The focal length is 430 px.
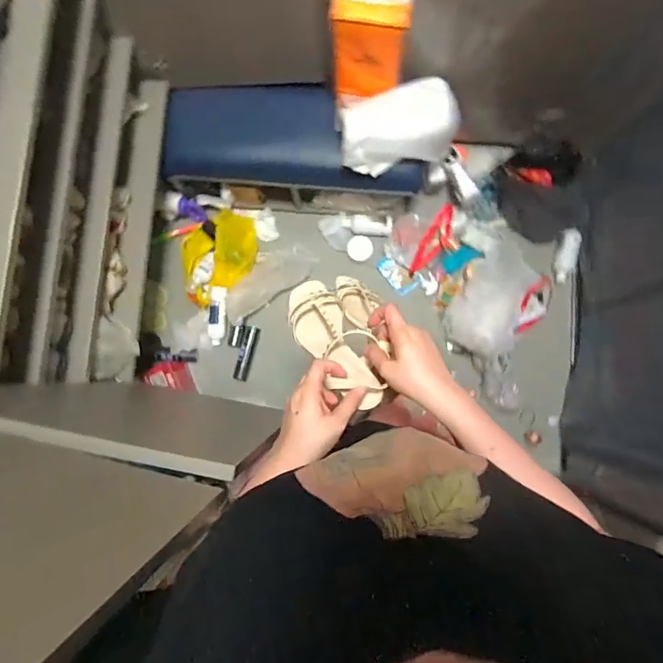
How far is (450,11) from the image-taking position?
141.7 cm

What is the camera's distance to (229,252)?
1.396 metres

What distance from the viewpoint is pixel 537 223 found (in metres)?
1.407

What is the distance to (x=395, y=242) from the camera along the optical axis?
147.1 cm

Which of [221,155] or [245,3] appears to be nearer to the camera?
[245,3]

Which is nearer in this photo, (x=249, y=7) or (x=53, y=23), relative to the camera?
(x=53, y=23)

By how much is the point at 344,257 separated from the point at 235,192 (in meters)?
0.428

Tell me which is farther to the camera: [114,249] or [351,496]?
[114,249]

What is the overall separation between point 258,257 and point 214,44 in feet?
2.056

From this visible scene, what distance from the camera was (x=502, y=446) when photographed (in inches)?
18.74

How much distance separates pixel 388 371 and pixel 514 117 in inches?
52.02

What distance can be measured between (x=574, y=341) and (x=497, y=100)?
857 millimetres

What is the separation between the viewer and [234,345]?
4.790ft

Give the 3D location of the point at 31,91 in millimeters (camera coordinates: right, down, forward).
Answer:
(-546, -436, 781)

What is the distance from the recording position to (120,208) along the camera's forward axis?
115.5 centimetres

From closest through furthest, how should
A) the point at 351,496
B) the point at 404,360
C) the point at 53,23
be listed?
the point at 351,496 < the point at 404,360 < the point at 53,23

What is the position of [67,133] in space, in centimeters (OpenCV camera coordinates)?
(-55.8, -41.8, 90.9)

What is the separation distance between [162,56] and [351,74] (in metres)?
0.534

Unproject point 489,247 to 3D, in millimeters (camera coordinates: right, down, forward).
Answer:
(537, -285, 1454)

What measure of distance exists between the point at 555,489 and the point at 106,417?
3.187 feet

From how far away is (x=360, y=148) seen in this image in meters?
1.182

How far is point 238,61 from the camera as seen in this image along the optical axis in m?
1.266

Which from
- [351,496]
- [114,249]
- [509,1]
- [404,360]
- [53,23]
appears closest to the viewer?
[351,496]
